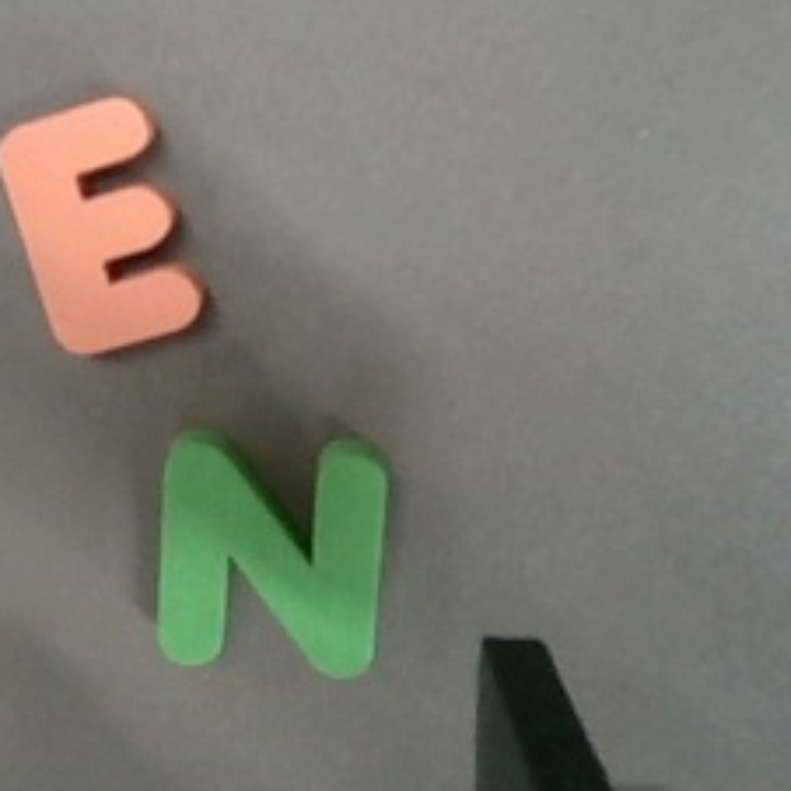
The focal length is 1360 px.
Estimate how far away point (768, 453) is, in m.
0.183
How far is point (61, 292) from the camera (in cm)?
18.0
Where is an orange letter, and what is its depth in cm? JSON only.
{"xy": [75, 229], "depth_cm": 17.8}
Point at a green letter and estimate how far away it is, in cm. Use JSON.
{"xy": [222, 523], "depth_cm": 18.2}
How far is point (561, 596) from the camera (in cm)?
18.8
